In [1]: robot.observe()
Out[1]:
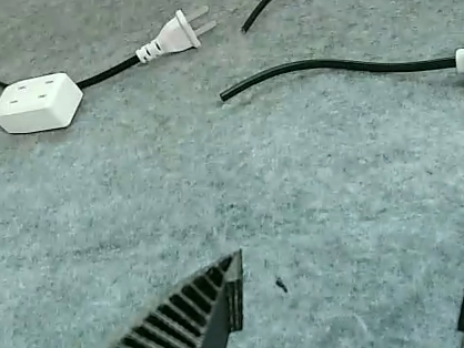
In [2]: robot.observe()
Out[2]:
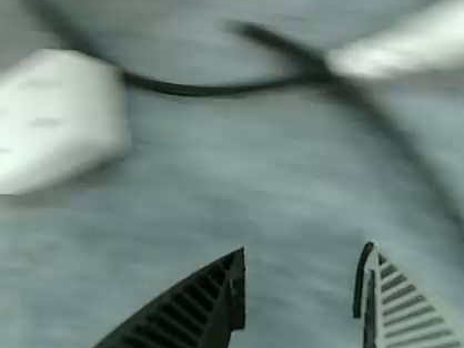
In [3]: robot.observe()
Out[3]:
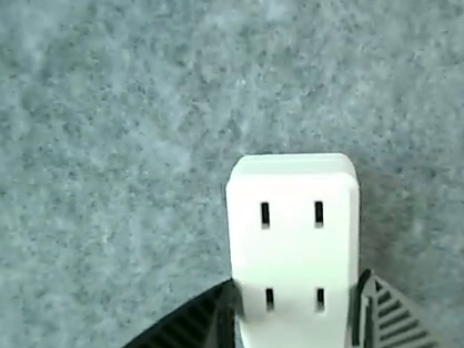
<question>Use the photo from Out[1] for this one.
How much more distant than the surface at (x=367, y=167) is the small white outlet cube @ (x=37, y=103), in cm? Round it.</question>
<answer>8 cm</answer>
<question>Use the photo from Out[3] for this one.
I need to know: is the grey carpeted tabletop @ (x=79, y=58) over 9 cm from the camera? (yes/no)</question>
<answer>Yes</answer>
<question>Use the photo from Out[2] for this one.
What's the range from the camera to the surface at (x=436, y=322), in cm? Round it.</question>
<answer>10 cm</answer>
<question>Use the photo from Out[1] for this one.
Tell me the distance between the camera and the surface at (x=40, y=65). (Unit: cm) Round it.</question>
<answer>36 cm</answer>
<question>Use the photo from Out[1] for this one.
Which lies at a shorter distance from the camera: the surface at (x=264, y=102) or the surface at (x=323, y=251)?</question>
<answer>The surface at (x=323, y=251)</answer>
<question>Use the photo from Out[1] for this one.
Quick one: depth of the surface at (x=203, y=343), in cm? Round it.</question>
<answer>10 cm</answer>
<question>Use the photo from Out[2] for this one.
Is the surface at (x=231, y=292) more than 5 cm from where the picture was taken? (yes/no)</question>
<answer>Yes</answer>
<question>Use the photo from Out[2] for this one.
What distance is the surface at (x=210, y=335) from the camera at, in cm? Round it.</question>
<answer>10 cm</answer>
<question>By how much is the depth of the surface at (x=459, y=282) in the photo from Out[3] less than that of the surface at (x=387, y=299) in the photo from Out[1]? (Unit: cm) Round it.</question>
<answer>3 cm</answer>
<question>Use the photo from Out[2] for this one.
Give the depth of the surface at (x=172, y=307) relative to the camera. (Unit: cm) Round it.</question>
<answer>11 cm</answer>
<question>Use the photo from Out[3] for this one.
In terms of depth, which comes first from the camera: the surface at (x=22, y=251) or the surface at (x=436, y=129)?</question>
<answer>The surface at (x=436, y=129)</answer>
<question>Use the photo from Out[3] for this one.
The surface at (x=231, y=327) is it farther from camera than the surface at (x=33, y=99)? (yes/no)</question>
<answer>No</answer>
